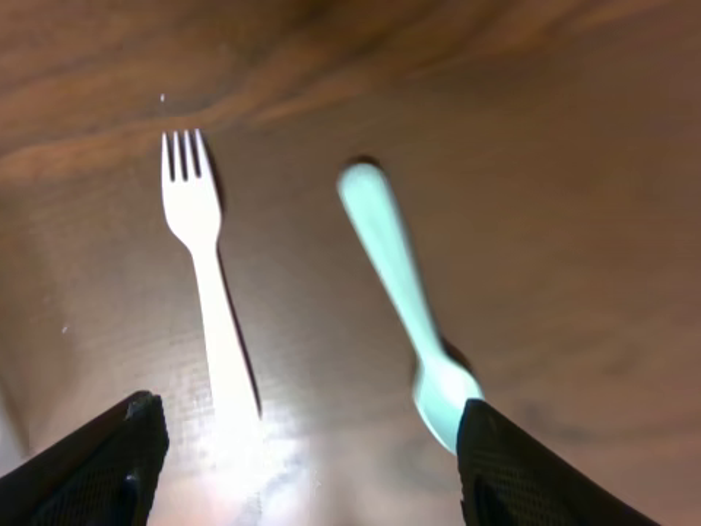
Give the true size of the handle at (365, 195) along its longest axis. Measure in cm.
From one end to the other, the handle at (365, 195) is roughly 10.3cm.
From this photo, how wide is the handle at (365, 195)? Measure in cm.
The real-world width of the handle at (365, 195) is close to 1.9cm.
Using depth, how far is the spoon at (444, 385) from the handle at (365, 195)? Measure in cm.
A straight line from the spoon at (444, 385) to the handle at (365, 195) would be 10.6cm long.
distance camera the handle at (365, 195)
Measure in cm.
The handle at (365, 195) appears at a camera distance of 22.3cm.
